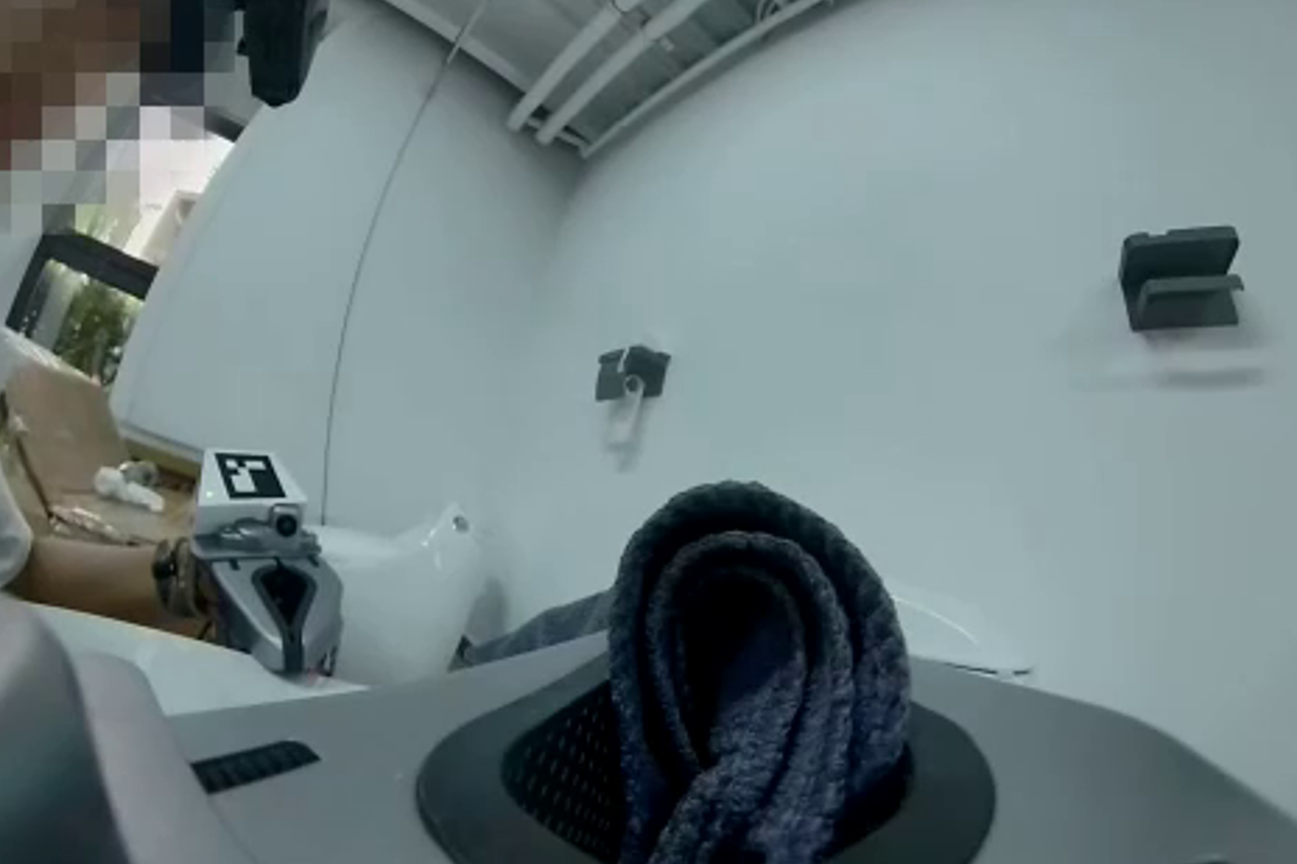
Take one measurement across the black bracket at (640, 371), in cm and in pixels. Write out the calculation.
True size ≈ 17.3 cm
Opposite edges: (600, 374), (667, 370)
Apparent size = √((667 - 600)² + (374 - 370)²) = 67 px
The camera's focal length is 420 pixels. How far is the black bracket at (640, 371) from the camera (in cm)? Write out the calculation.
Depth = focal length × true size / apparent size = 420 × 17.3 / 67 = 108.4 cm
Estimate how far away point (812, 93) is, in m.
1.068
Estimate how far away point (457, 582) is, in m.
1.054
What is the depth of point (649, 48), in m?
1.696
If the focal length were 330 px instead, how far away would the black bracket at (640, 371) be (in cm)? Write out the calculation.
Depth = focal length × true size / apparent size = 330 × 17.3 / 67 = 85.2 cm
